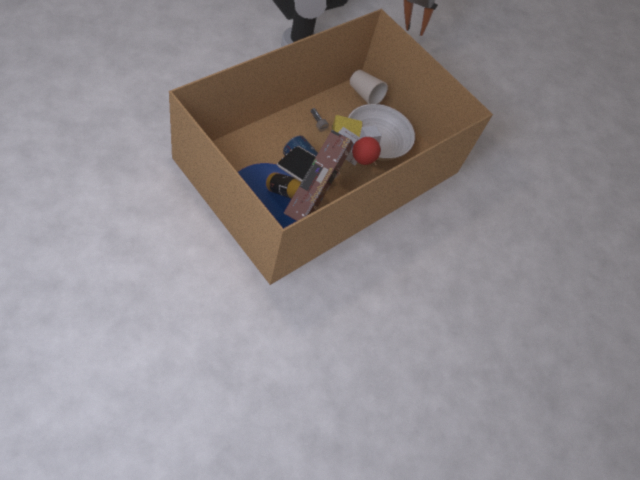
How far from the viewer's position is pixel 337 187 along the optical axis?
57.39 inches

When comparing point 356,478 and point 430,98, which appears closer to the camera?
point 356,478

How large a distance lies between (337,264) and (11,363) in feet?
2.225

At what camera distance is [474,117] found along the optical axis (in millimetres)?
1416

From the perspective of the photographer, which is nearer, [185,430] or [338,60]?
[185,430]

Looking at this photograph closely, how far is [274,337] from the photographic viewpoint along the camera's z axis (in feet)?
4.042

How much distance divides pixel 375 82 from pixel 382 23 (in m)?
0.147

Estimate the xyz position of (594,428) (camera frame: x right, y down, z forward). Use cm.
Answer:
(57.4, 39.4, 125.4)

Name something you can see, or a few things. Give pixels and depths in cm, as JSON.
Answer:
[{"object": "box", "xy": [319, 176], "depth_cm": 122.6}]

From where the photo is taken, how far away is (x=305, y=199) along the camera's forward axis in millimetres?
1227

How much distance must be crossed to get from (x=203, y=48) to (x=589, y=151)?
110.8 cm

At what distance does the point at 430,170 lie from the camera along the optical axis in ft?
4.571

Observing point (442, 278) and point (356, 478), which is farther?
point (442, 278)

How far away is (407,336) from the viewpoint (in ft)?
4.222

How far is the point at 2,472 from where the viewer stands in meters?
1.019

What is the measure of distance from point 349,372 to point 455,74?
38.66 inches

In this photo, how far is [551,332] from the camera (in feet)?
4.450

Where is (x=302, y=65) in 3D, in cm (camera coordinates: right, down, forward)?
(-4.3, -42.5, 146.2)
